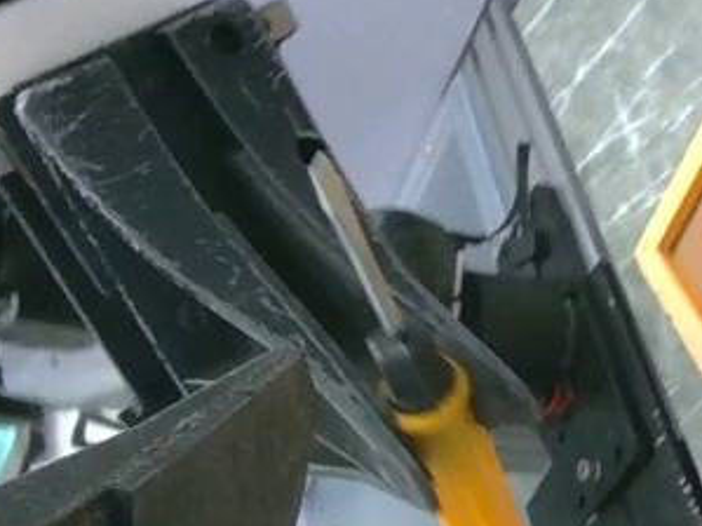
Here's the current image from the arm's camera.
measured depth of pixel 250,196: 24.5 centimeters
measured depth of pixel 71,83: 23.8 centimeters
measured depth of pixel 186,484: 10.9 centimeters
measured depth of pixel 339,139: 81.0 centimeters
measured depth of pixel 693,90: 47.5 centimeters
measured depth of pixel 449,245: 50.6 centimeters
